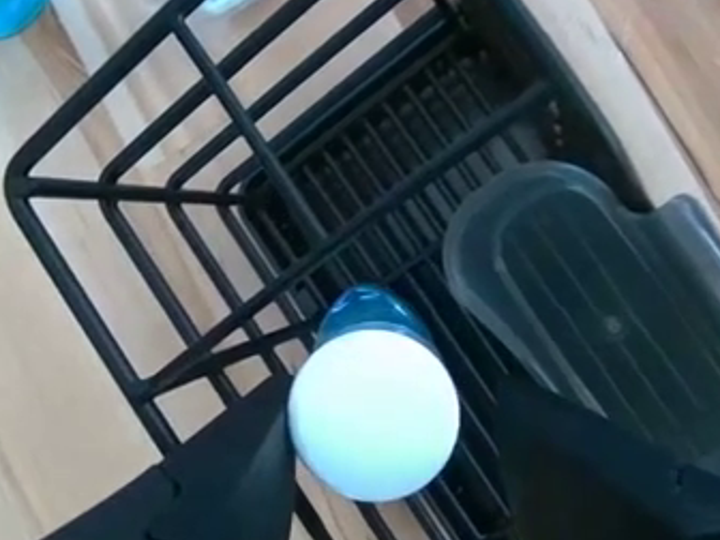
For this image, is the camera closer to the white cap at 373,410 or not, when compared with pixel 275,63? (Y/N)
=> Y
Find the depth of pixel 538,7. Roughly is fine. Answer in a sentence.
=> The camera is separated from pixel 538,7 by 7 inches.
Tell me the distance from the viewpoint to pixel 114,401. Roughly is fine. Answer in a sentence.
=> The z-distance from the camera to pixel 114,401 is 8 inches.
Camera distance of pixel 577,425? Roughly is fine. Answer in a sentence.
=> Judging by eye, pixel 577,425 is 3 inches from the camera.
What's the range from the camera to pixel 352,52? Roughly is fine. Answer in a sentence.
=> Pixel 352,52 sits 8 inches from the camera.
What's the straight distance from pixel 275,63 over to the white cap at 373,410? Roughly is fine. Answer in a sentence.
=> The distance from pixel 275,63 to the white cap at 373,410 is 5 inches.
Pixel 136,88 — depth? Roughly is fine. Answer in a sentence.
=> Pixel 136,88 appears at a camera distance of 8 inches.
